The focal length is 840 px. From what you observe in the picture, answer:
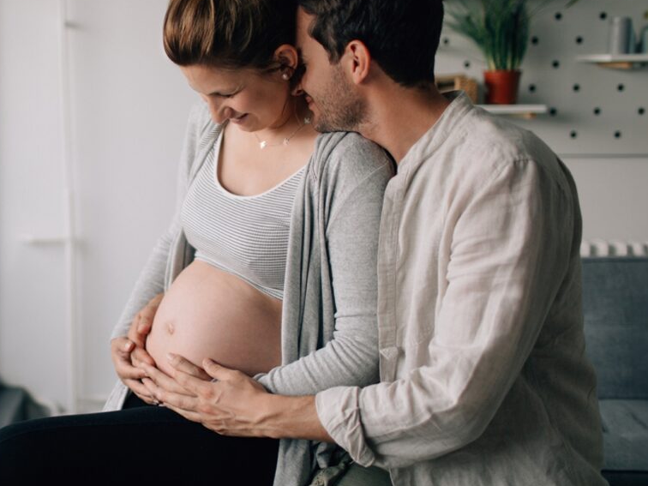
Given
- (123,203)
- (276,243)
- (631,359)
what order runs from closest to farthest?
(276,243) → (631,359) → (123,203)

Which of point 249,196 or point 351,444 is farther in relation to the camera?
point 249,196

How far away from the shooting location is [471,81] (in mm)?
2555

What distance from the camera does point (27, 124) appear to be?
2.64 metres

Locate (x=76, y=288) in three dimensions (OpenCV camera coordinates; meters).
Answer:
(-0.82, 0.15, 2.73)

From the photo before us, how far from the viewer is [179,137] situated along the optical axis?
269cm

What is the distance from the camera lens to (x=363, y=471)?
4.14 ft

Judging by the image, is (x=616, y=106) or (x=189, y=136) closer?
(x=189, y=136)

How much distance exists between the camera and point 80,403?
278 centimetres

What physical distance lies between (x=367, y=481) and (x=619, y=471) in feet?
2.95

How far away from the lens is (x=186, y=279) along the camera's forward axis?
1470 mm

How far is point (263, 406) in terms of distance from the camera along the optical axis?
47.1 inches

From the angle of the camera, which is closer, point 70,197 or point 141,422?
point 141,422

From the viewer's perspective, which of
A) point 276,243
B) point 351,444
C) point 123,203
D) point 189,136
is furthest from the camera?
point 123,203

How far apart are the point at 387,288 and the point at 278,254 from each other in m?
0.22

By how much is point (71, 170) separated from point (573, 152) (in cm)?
162

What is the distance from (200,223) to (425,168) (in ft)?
1.55

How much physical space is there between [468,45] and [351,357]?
66.8 inches

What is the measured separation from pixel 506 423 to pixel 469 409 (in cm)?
10

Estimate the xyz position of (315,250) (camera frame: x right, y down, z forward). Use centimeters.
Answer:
(-1, 1, 127)

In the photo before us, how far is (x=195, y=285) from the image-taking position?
1437 mm

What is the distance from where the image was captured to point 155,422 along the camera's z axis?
1266mm

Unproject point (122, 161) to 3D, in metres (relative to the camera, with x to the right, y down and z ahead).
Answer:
(-0.65, -0.26, 2.68)
